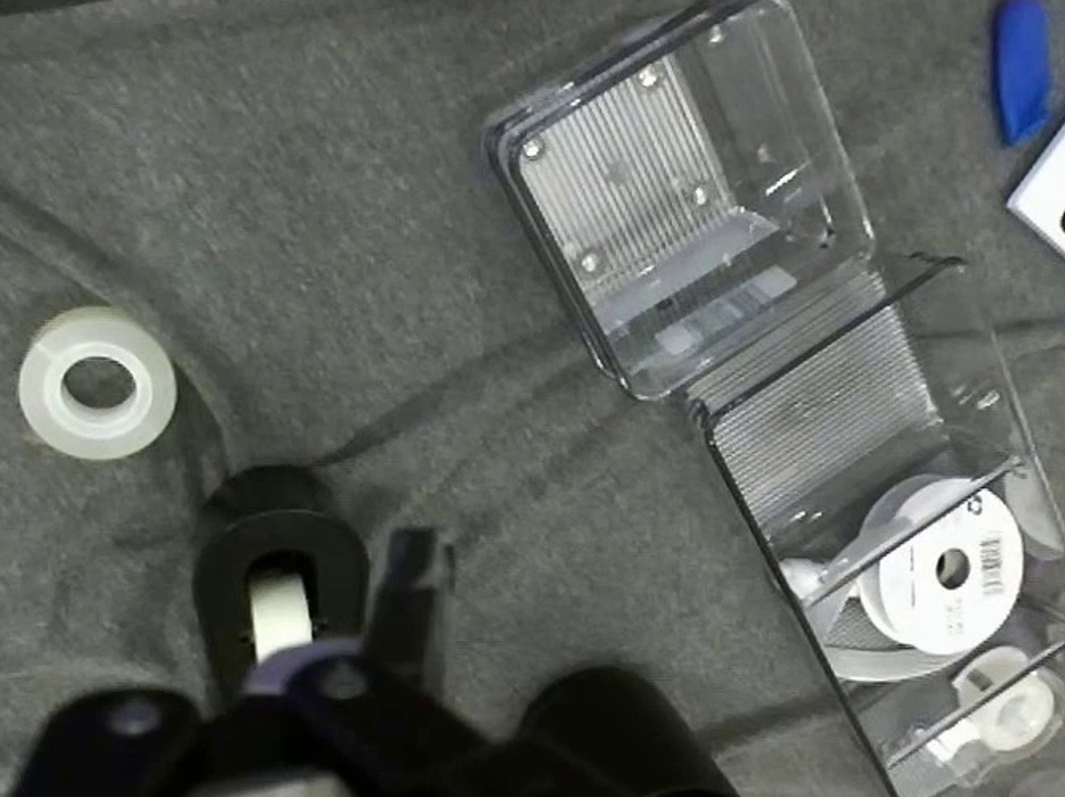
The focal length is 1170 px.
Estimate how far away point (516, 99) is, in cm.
44.0
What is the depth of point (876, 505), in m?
0.551
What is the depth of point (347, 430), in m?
0.471
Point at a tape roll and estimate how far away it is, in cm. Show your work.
Position in the image: (93, 433)
Edge pixels: (65, 452), (132, 319)
Span in pixels = √((132 - 65)² + (452 - 319)²) = 149 px
Real span ≈ 5.4 cm
Depth = focal length × real span / span in pixels = 1170 × 5.4 / 149 = 42.4 cm
